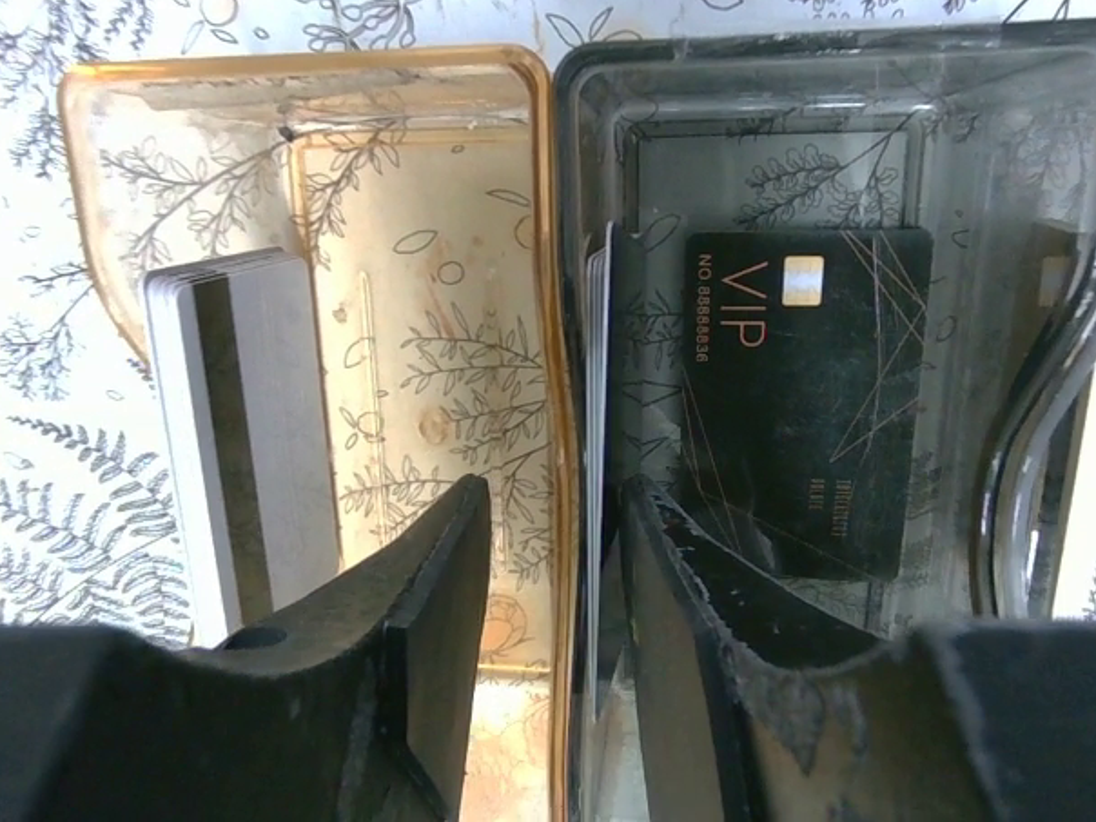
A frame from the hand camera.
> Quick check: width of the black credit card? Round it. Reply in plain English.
Around 0.05 metres across.
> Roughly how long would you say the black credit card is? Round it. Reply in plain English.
I'd guess 0.08 metres.
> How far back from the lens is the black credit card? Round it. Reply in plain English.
Roughly 0.18 metres.
